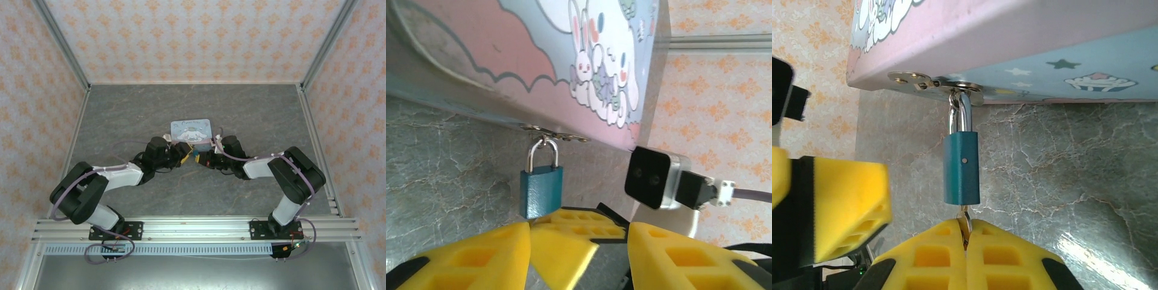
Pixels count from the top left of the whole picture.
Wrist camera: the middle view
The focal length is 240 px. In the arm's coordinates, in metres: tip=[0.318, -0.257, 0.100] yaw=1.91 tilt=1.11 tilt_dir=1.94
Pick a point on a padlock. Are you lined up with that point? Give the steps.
Padlock: at (541, 191)
Where the gripper would land if it went straight down: (437, 181)
Offset right in the image ~ 0.022 m
Offset up in the image ~ -0.004 m
Image right, in the arm's axes = (cos(yaw), sin(yaw)) = (cos(1.91), sin(1.91)) = (-0.333, 0.943)
Image up, in the arm's axes = (-sin(yaw), cos(yaw)) = (-0.943, -0.333)
Move = offset right * image right + offset up * image up = 0.022 * (-0.333, 0.943) + (-0.004) * (-0.943, -0.333) = (-0.004, 0.022) m
Target = tip + move = (0.318, -0.257) + (-0.004, 0.022) = (0.314, -0.235) m
Distance to move = sqrt((-0.004)**2 + 0.022**2) = 0.022 m
Lined up (within 0.02 m)? 0.022 >= 0.02, so no
